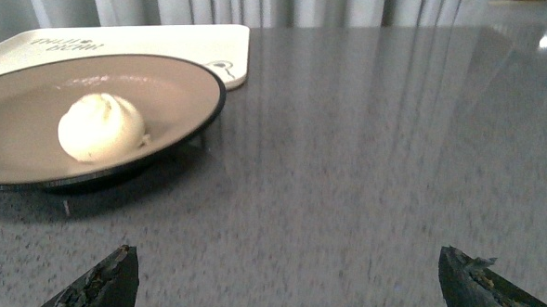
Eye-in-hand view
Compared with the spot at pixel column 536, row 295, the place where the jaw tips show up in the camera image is higher.
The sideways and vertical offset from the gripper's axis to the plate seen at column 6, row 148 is 190 mm left and 51 mm down.
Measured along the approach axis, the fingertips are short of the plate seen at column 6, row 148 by 170 mm.
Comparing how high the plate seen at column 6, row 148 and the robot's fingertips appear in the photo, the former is higher.
